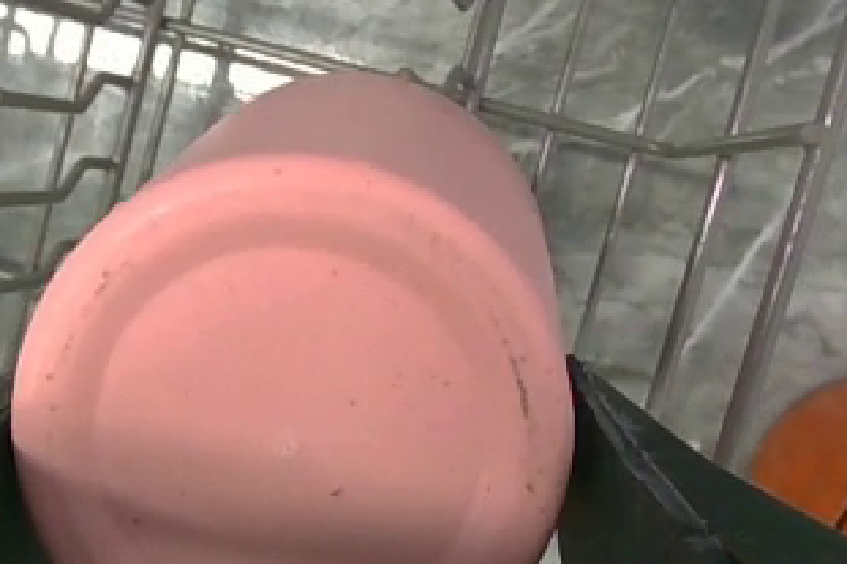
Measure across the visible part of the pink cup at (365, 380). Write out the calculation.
Physical size ≈ 6.1 cm
Edge pixels: (14, 444), (558, 345)
Apparent size = √((558 − 14)² + (444 − 345)²) = 553 px
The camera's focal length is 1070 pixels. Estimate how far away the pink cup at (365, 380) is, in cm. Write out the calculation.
Distance from the camera = focal length × physical size / apparent size = 1070 × 6.1 / 553 = 11.8 cm
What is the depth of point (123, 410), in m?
0.114
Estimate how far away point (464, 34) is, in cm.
35.4
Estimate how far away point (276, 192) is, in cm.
11.0
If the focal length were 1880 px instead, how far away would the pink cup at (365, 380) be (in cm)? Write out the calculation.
Distance from the camera = focal length × physical size / apparent size = 1880 × 6.1 / 553 = 20.7 cm
